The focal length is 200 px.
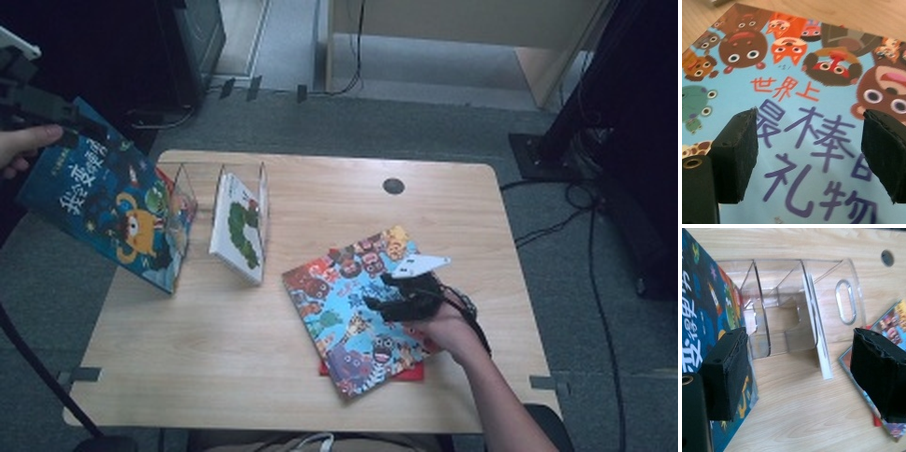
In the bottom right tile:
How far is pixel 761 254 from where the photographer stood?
437 millimetres

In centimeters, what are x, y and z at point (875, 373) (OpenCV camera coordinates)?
(3.2, 1.4, 8.3)

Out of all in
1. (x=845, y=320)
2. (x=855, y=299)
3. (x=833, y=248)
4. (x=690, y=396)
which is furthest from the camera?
(x=833, y=248)

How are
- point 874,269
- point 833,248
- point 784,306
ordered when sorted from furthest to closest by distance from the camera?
point 874,269 > point 833,248 > point 784,306

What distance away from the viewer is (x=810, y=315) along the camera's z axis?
32.6cm

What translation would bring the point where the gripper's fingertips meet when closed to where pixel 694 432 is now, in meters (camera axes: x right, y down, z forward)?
(-0.025, 0.015, -0.067)

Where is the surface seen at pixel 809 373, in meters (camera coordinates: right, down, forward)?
(0.033, 0.075, 0.451)

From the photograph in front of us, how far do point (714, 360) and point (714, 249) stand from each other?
0.402m

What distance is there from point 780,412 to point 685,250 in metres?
0.337

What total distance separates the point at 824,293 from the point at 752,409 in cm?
27.3

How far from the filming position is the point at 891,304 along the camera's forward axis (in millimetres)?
577

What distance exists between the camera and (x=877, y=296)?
1.834ft

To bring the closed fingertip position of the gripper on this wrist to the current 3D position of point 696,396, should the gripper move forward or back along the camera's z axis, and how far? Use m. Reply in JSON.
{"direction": "back", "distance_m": 0.056}

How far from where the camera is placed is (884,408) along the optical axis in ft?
0.256

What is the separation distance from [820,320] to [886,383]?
26.0cm

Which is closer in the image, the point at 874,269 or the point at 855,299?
the point at 855,299

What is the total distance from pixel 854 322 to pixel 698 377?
32.2cm

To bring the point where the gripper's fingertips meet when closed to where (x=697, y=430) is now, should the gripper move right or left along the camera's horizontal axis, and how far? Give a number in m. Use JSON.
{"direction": "left", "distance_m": 0.025}

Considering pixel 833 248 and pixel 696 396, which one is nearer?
pixel 696 396

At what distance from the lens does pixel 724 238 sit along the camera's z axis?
408 mm

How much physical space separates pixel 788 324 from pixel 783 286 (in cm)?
8.2

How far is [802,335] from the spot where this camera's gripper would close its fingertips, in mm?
251

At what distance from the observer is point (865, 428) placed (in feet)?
1.633

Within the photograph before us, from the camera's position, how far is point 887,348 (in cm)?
8.2

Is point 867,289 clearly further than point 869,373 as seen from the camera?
Yes

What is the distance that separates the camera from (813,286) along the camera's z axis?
1.085ft

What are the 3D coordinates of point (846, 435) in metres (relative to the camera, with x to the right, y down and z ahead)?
(0.120, 0.220, 0.474)
